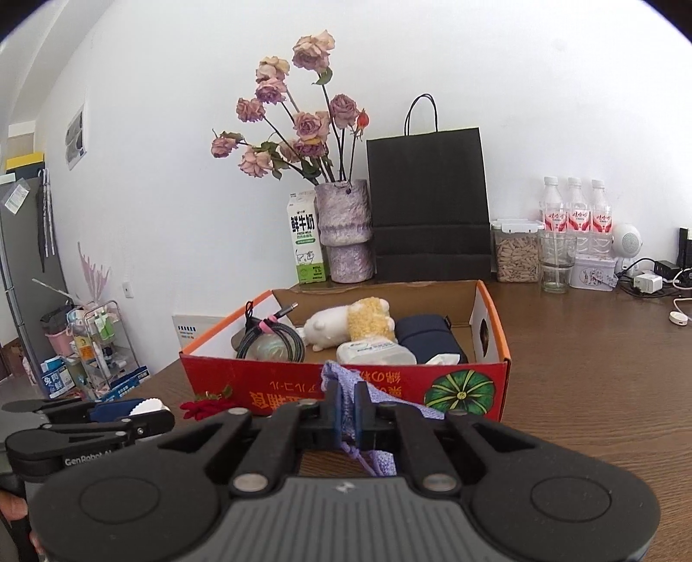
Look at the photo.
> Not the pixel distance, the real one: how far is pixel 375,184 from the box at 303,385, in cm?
around 52.1 centimeters
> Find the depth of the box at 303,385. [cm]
around 28.0 centimeters
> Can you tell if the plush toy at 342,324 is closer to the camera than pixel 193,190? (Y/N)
Y
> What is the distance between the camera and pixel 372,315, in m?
around 0.397 meters
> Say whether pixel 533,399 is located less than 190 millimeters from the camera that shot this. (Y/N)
N
